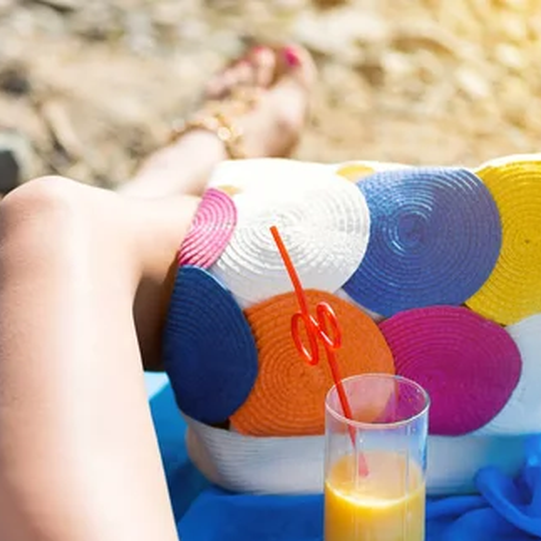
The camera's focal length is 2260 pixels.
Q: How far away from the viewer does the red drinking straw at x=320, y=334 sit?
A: 1.38 m
